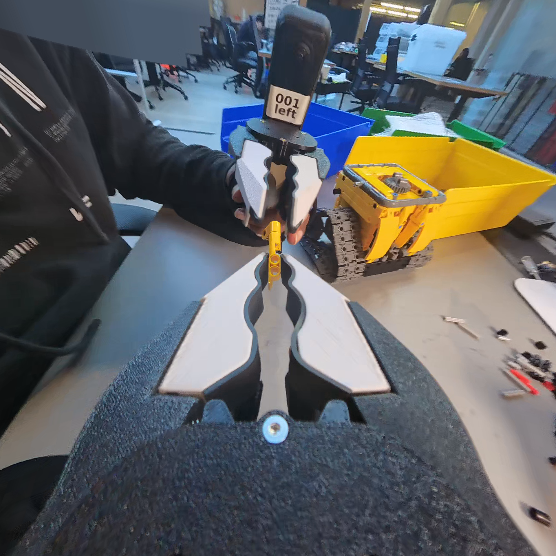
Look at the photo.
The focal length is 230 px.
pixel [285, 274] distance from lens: 12.8 cm
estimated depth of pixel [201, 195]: 34.5 cm
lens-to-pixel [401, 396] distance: 6.2 cm
